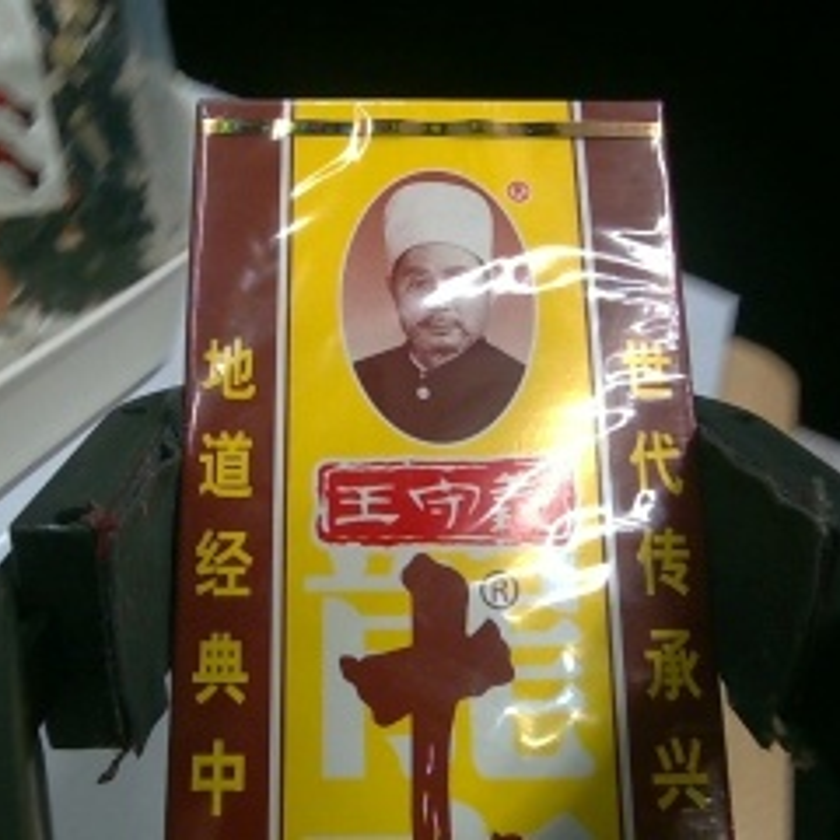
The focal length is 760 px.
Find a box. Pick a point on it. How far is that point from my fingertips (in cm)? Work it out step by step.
Where the fingertips would meet: pixel (421, 471), depth ≈ 11.4 cm
Box: pixel (446, 673), depth ≈ 7.3 cm
Ahead = object depth - fingertip depth = 7.3 - 11.4 = -4.1 cm
Right of the fingertips ≈ -0.1 cm
Down from the fingertips ≈ 1.7 cm
Straight-line distance = √(ahead² + right² + down²) = √((-4.1)² + (-0.1)² + 1.7²) = 4.4 cm
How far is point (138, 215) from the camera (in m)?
0.224
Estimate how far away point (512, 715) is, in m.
0.072
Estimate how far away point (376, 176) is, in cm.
8.5
